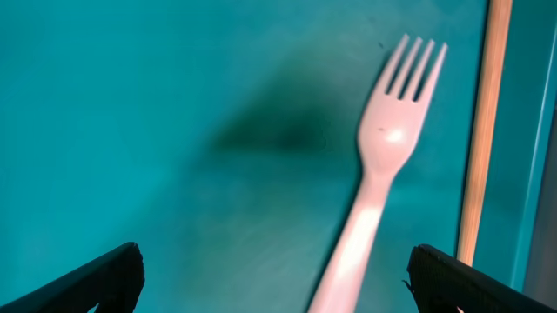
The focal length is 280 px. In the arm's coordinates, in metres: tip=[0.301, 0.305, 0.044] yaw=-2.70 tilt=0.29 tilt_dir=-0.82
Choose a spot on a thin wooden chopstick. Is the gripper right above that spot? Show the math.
Thin wooden chopstick: pixel (483, 130)
Going straight down, the gripper lands at: (285, 209)
Error right in the image ≈ 0.087 m
Error up in the image ≈ 0.042 m
Image right, in the arm's axes = (cos(yaw), sin(yaw)) = (cos(-2.70), sin(-2.70)) = (-0.904, -0.427)
Image up, in the arm's axes = (-sin(yaw), cos(yaw)) = (0.427, -0.904)
Move = error right × image right + error up × image up = 0.087 × (-0.904, -0.427) + 0.042 × (0.427, -0.904) = (-0.061, -0.075) m
New position = tip + move = (0.301, 0.305) + (-0.061, -0.075) = (0.240, 0.230) m
Length of the move = √((-0.061)² + (-0.075)²) = 0.097 m
Lined up (within 0.02 m)? 0.097 ≥ 0.02, so no
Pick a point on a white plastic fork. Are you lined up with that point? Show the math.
White plastic fork: pixel (383, 183)
Going straight down, the gripper lands at: (285, 209)
Error right in the image ≈ 0.046 m
Error up in the image ≈ 0.016 m
Image right, in the arm's axes = (cos(yaw), sin(yaw)) = (cos(-2.70), sin(-2.70)) = (-0.904, -0.427)
Image up, in the arm's axes = (-sin(yaw), cos(yaw)) = (0.427, -0.904)
Move = error right × image right + error up × image up = 0.046 × (-0.904, -0.427) + 0.016 × (0.427, -0.904) = (-0.035, -0.034) m
New position = tip + move = (0.301, 0.305) + (-0.035, -0.034) = (0.266, 0.271) m
Length of the move = √((-0.035)² + (-0.034)²) = 0.049 m
Lined up (within 0.02 m)? 0.049 ≥ 0.02, so no
